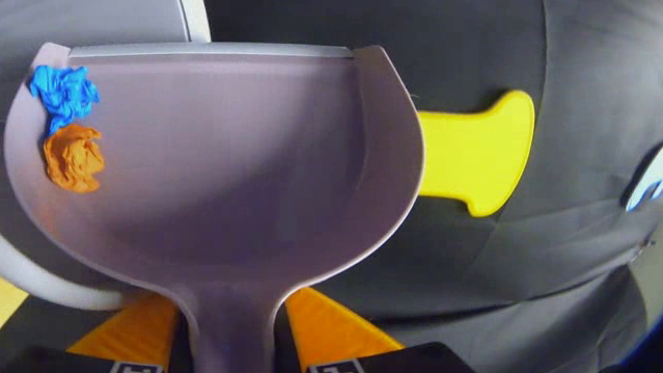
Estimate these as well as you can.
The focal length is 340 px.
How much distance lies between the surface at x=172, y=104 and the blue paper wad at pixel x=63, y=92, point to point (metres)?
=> 0.059
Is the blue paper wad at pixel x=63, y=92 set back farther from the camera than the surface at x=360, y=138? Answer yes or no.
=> No.
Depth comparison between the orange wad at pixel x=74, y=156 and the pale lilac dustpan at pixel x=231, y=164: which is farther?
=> pale lilac dustpan
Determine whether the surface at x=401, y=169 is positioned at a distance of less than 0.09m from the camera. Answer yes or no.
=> No.
